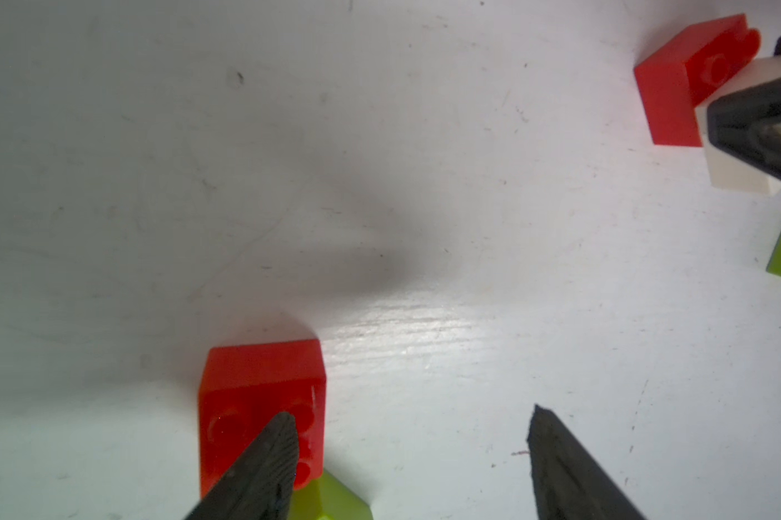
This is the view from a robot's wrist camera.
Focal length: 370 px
vertical aim offset for the lime-green brick located at (332, 519), gripper frame: Down 1.6 inches.
fingertips to the red brick located at (680, 80): 5.2 inches.
the lime-green brick located at (332, 519) camera distance: 4.5 inches.
side shift to align with the lime-green brick located at (332, 519): Left 1.0 inches.
